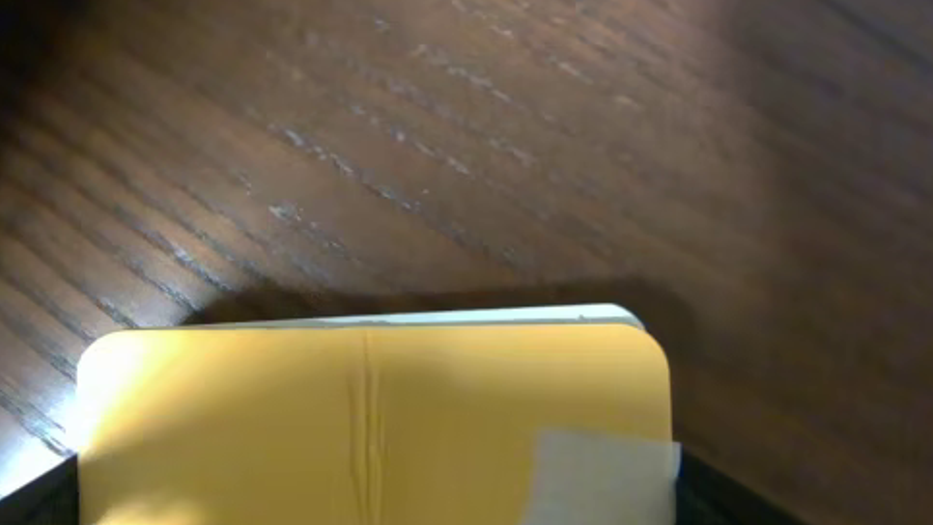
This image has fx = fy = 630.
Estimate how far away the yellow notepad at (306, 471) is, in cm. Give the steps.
Real size ≈ 8.1 cm
Edges: (80, 474), (675, 468)
Size in pixels = sqrt((675 - 80)^2 + (474 - 468)^2) = 595 px
Distance from the camera = focal length * real size / size in pixels = 630 * 8.1 / 595 = 8.6 cm
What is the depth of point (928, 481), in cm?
9.6
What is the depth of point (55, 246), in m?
0.108
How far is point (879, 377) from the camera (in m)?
0.097
